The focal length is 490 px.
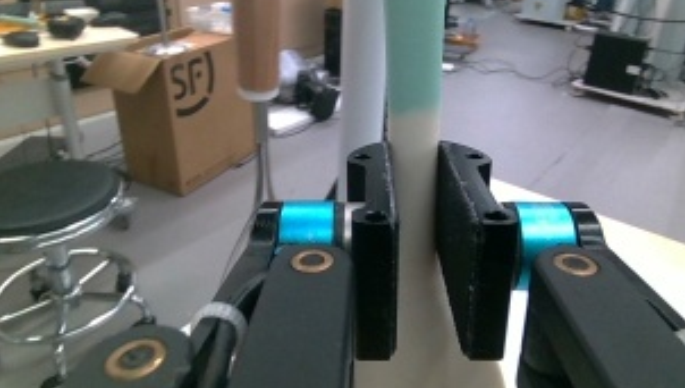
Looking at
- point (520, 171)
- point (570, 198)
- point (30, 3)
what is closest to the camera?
point (30, 3)

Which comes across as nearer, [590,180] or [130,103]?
[130,103]

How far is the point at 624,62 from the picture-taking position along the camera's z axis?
9.320 feet

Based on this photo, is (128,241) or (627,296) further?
(128,241)

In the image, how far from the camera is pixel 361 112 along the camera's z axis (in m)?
0.198

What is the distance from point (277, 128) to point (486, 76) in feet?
5.628

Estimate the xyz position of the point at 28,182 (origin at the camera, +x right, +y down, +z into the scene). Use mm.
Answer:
(-691, -27, 1117)

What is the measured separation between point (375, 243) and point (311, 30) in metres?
3.589

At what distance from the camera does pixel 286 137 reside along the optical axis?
7.878 feet

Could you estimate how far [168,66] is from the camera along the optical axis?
164.6 cm

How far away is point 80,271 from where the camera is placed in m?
1.407

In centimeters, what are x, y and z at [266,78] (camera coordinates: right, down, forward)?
(-2.8, -4.3, 18.1)

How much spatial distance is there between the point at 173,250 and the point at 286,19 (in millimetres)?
2132

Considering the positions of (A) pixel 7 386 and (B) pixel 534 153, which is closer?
(A) pixel 7 386

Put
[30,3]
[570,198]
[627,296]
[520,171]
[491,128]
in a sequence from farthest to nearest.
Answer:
1. [491,128]
2. [520,171]
3. [570,198]
4. [30,3]
5. [627,296]

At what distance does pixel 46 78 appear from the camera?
171.9 centimetres

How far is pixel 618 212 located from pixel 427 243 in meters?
2.072

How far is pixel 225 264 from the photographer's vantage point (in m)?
1.575

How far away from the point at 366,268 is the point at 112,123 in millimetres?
2692

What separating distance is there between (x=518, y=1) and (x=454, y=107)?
3.562 m

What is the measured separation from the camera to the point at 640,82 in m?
2.898

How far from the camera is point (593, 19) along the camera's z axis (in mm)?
4829

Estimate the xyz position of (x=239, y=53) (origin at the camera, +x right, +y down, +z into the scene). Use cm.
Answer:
(-3.7, -5.1, 17.6)
